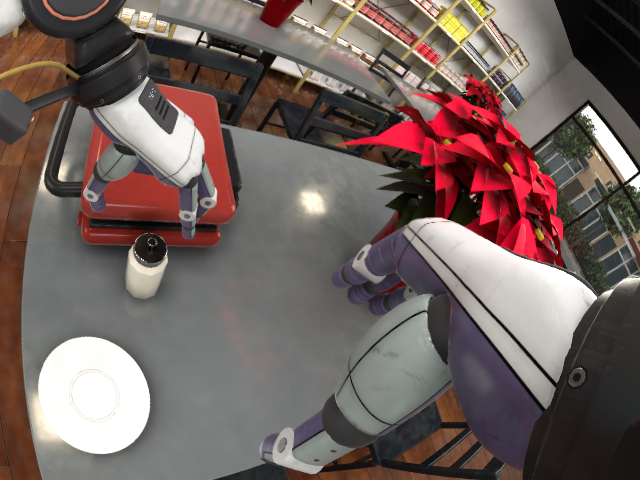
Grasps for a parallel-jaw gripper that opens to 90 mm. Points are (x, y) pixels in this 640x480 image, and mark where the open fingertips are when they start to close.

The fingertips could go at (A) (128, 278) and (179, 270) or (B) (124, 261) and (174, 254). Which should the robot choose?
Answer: B

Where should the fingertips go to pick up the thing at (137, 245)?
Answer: [[124, 249], [171, 263]]

